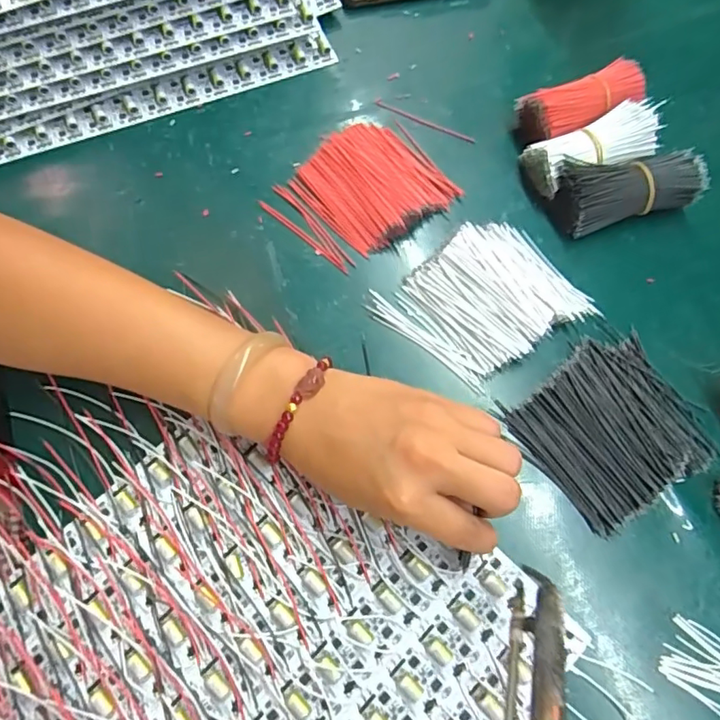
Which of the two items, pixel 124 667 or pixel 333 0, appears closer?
pixel 124 667

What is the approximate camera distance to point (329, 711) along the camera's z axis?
27.6 centimetres

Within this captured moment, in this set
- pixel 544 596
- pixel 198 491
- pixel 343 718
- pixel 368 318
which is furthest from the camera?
pixel 368 318

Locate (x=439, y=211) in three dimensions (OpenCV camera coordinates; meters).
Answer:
(0.057, -0.105, 0.385)

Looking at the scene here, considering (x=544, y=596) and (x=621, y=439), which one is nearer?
(x=544, y=596)

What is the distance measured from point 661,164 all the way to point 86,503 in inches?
16.42

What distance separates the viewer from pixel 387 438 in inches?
10.19

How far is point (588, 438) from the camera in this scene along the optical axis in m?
0.32

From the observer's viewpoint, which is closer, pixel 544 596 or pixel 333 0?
pixel 544 596

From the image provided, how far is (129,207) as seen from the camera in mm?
385

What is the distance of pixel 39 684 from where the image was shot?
277 millimetres

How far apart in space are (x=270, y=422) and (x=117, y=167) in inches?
9.66

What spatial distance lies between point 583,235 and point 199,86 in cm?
30.7

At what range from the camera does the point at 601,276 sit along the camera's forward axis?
0.37m

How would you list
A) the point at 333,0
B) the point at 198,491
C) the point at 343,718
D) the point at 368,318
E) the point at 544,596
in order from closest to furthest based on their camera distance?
the point at 544,596 < the point at 343,718 < the point at 198,491 < the point at 368,318 < the point at 333,0

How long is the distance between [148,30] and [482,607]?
448mm

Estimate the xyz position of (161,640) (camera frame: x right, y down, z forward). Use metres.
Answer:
(-0.104, 0.148, 0.286)

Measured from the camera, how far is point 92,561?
0.977 ft

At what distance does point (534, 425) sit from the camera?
32.6 centimetres

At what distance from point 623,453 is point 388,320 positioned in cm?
16.0

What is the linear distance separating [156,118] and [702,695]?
505 mm

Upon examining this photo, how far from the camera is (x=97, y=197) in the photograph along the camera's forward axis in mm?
387

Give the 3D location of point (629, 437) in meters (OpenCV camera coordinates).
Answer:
(0.155, 0.045, 0.314)
